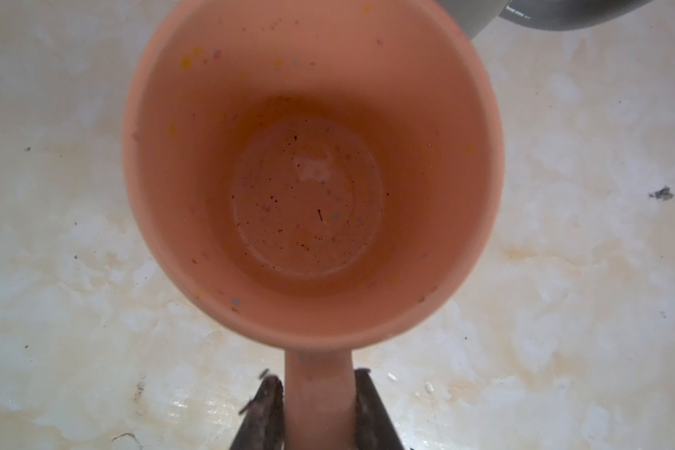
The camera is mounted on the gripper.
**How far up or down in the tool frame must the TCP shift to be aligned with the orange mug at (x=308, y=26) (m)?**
0.087 up

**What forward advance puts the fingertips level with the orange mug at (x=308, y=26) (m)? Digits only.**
0.034

